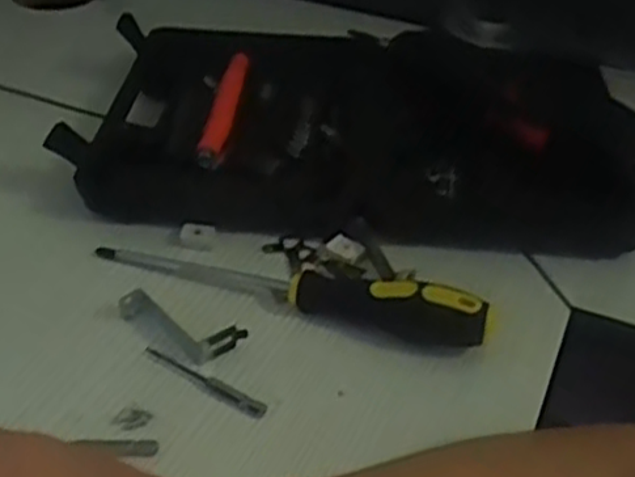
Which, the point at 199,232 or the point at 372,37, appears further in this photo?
the point at 372,37

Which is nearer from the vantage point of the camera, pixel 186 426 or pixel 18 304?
pixel 186 426

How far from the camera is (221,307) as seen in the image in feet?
1.485

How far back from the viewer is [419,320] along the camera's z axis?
1.371 ft

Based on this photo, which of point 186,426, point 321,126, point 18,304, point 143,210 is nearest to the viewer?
point 186,426

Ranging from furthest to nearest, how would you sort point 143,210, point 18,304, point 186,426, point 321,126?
point 321,126 > point 143,210 > point 18,304 > point 186,426

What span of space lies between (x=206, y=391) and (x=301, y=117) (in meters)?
0.240

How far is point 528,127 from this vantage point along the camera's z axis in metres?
0.518

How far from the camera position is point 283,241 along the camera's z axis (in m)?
0.490

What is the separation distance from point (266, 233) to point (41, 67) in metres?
0.281

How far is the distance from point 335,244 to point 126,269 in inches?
4.77

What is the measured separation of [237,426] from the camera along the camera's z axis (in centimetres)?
39.1

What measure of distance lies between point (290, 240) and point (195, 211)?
0.063 metres

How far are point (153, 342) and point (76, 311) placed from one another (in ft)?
0.179

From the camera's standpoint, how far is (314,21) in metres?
0.669

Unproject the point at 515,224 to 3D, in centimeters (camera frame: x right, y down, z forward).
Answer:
(12.1, -0.8, 50.6)

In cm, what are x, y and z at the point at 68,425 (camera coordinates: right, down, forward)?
(-11.9, 8.9, 39.1)

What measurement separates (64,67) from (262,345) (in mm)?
344

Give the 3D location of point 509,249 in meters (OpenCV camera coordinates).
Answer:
(0.114, 0.007, 0.492)

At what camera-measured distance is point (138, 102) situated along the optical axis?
1.930 ft

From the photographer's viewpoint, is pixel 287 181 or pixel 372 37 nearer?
pixel 287 181

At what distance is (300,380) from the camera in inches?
15.94

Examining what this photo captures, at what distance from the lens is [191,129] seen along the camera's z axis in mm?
525
